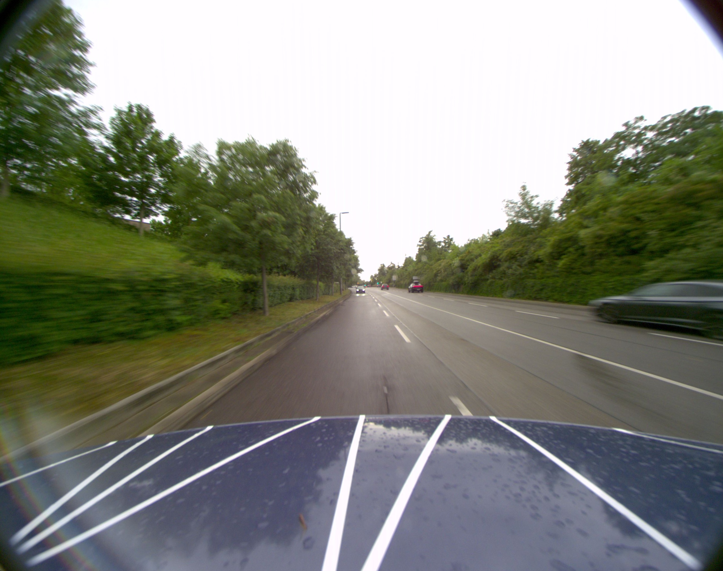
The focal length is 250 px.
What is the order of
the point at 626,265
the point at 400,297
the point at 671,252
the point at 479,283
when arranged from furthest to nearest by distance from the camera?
the point at 400,297
the point at 479,283
the point at 626,265
the point at 671,252

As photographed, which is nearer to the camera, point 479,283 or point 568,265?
point 568,265

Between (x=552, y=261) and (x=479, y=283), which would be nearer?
(x=552, y=261)

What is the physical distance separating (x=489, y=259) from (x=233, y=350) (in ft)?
76.3

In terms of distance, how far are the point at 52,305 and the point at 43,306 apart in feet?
0.26

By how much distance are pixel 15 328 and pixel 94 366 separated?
1.02 m

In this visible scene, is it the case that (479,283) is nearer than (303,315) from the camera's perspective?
No

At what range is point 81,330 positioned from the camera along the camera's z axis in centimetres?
385

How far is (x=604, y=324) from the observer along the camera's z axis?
29.8ft

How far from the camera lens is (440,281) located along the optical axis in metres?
39.7

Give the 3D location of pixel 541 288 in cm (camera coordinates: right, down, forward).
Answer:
(1161, 3, 1649)

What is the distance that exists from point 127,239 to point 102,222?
11.7ft

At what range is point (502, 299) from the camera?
20443mm

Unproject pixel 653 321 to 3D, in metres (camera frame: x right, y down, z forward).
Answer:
(8.15, 0.93, 7.11)

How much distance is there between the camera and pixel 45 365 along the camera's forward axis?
3447mm

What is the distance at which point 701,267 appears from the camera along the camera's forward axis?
8.71 metres

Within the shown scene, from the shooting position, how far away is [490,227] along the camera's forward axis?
35111mm

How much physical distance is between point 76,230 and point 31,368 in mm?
12272

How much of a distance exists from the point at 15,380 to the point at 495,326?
1129 centimetres

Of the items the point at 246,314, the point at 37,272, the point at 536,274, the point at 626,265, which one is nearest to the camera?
the point at 37,272

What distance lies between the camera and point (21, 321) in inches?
124

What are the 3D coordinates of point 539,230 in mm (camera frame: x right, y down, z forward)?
(14328, -4661, 20559)

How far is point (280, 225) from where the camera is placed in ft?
22.0
